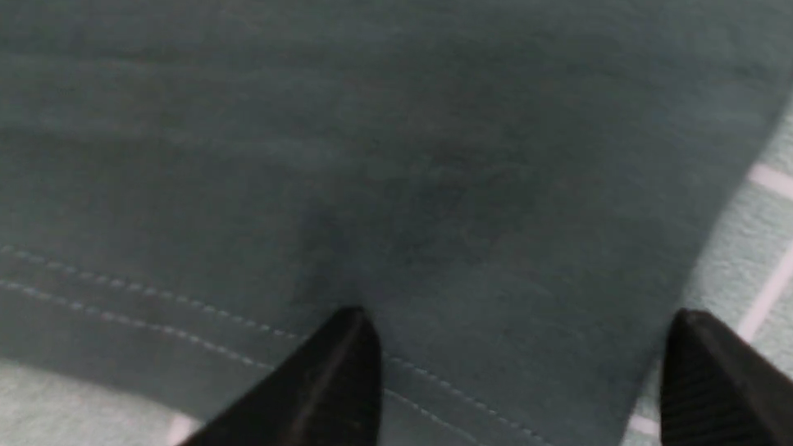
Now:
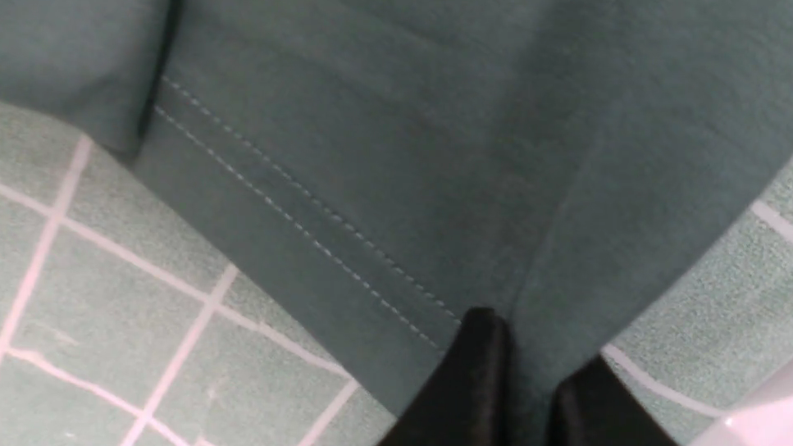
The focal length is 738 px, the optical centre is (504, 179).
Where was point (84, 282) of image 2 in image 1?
out of view
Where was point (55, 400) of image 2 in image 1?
out of view
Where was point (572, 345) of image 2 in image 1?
on the gripper
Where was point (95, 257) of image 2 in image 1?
out of view
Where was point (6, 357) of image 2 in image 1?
out of view
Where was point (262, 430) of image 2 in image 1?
out of view
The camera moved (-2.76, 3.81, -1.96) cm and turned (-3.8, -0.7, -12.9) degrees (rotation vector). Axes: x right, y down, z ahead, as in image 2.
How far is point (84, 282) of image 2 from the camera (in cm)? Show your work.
In image 1: out of view, so can't triangulate
Depth ≈ 17.5 cm
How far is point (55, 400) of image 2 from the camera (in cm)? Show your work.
In image 1: out of view, so can't triangulate
Depth ≈ 19.5 cm
